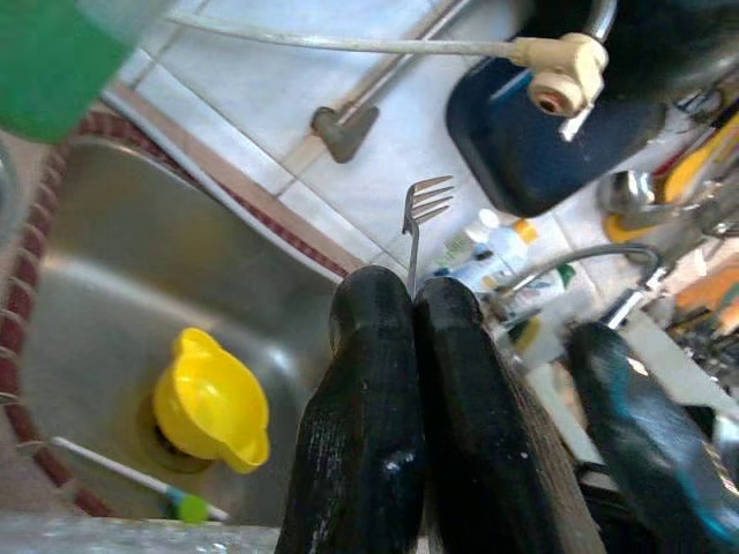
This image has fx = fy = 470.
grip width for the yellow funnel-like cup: 11 centimetres.
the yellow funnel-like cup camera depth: 45 centimetres.
